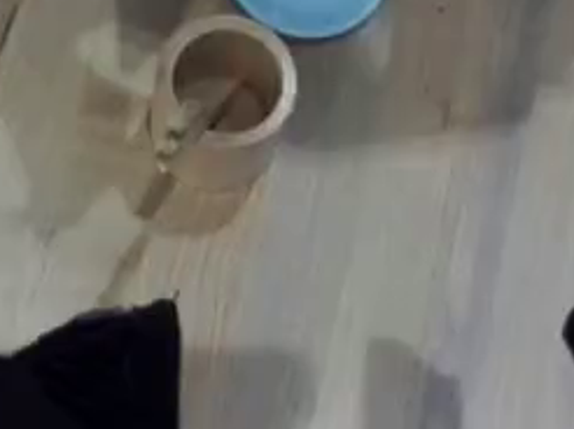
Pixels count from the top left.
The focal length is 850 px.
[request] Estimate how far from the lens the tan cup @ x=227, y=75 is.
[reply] roughly 37.5 cm
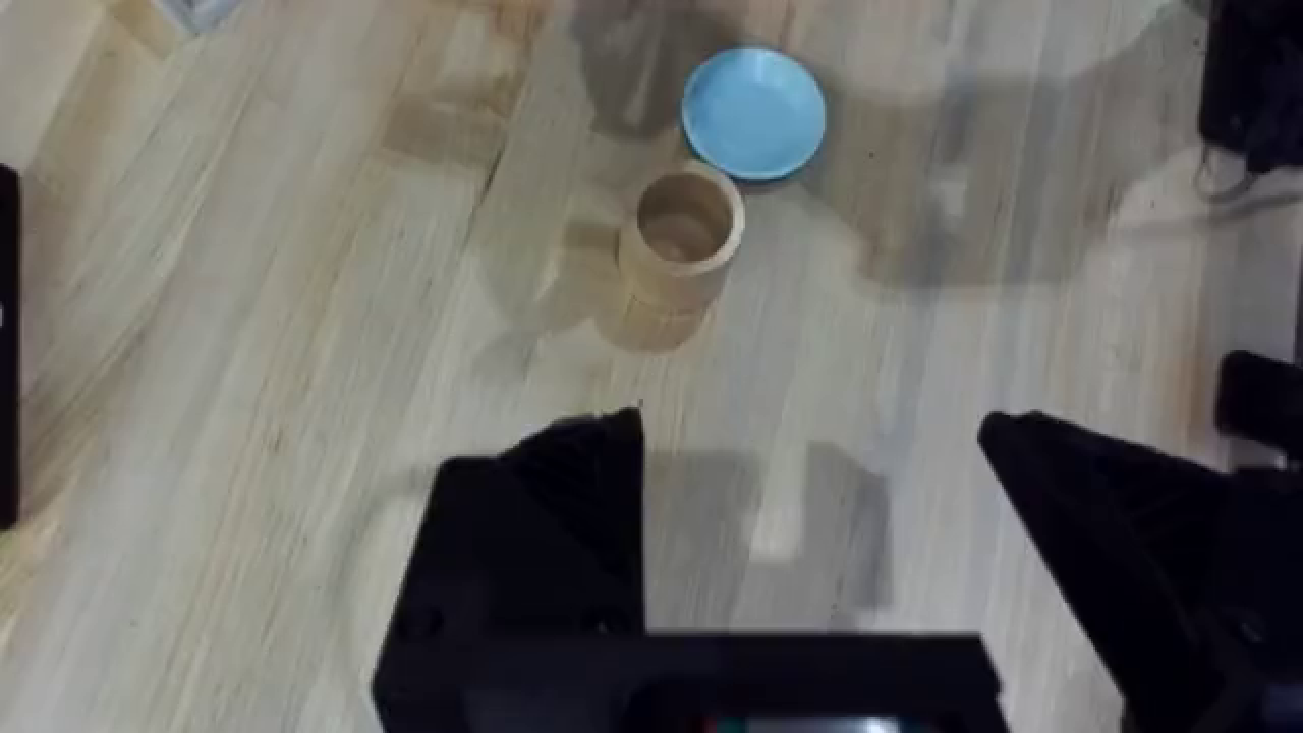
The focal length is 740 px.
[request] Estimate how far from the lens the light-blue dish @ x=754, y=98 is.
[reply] roughly 41.1 cm
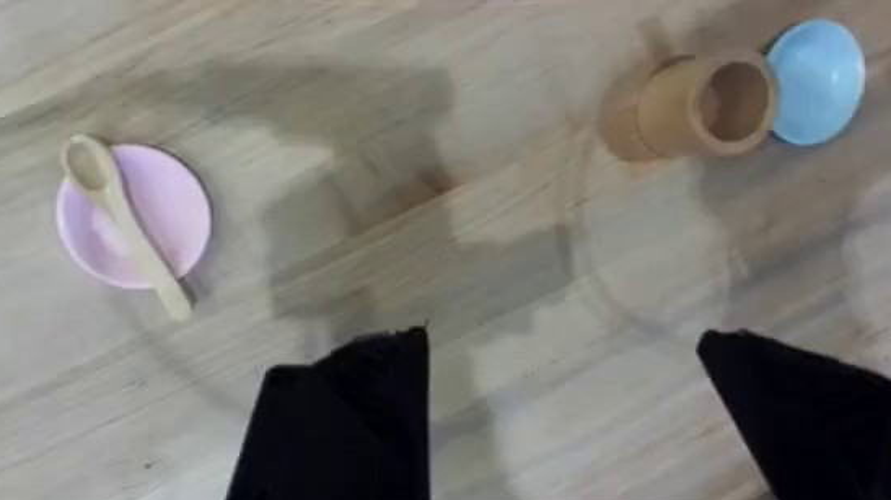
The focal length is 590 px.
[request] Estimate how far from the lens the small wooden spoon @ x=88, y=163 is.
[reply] roughly 31.8 cm
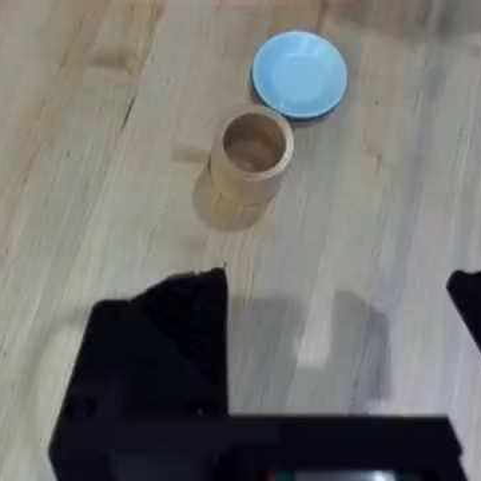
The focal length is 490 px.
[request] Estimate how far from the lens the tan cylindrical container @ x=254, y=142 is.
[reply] roughly 37.6 cm
